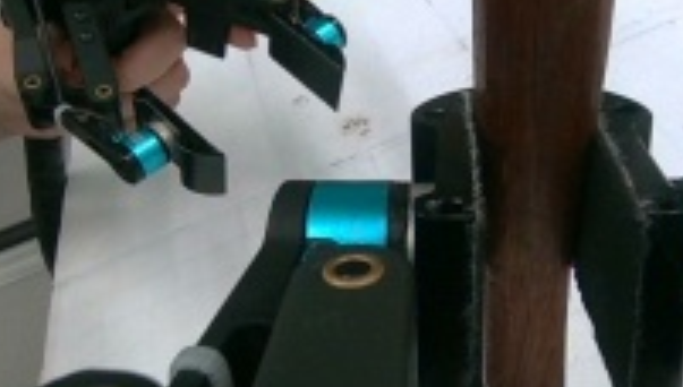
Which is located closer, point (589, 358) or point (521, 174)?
point (521, 174)

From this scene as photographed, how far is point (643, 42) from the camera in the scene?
37.7 cm

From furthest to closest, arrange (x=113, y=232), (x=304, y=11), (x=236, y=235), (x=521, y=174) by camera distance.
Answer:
1. (x=113, y=232)
2. (x=236, y=235)
3. (x=304, y=11)
4. (x=521, y=174)

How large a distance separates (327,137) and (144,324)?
0.131 meters

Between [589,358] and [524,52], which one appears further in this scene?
[589,358]

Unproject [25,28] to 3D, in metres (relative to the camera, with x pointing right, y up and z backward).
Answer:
(-0.112, 0.060, -0.278)

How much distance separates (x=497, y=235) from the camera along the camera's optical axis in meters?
0.096

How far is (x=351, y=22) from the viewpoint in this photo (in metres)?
0.495

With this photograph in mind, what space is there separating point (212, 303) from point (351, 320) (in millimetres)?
293

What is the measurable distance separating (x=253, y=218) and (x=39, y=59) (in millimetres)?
140

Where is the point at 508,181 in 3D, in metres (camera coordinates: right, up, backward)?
(0.021, 0.001, -0.091)

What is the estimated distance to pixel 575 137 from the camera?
8.7 cm

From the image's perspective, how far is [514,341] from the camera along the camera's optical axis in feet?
0.358

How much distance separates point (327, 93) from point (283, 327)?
0.791ft

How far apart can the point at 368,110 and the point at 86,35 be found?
0.567ft

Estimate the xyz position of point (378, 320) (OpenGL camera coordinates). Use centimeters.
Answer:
(0.3, -1.0, -6.3)

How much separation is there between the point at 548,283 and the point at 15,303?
1.529 m

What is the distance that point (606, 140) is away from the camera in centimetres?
8.7

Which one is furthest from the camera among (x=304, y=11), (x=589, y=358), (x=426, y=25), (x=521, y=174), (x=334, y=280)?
(x=426, y=25)

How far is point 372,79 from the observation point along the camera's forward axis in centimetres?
43.4

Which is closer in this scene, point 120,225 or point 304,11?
point 304,11

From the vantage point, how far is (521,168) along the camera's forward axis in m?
0.090

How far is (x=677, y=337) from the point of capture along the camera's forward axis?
0.261ft
